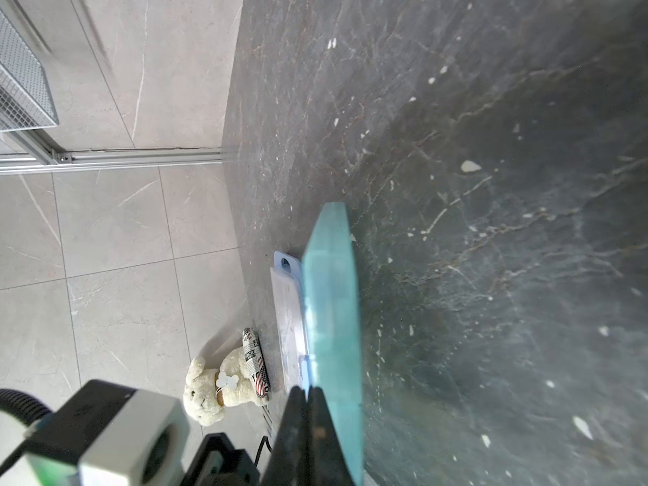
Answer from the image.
Give me the range from the camera to the point at (578, 191). Measure in millimeters.
Around 99 mm.
By how much does the camera's distance to the point at (288, 207) exceed its distance to the point at (365, 17) (millimeters)?
It's 177 mm farther away.
So how much further back is the point at (76, 248) than the point at (543, 48), then (millimeters)?
The point at (76, 248) is farther by 575 mm.
What's the depth of the point at (308, 441) in this frame (millimeters)?
It's about 71 mm away.
Give the depth of the point at (393, 250) relative to the camera. Measure in millimeters.
187 mm from the camera.
Find the distance between the point at (393, 250) and the point at (308, 441). Measure in millimeters.
It comes to 134 mm.
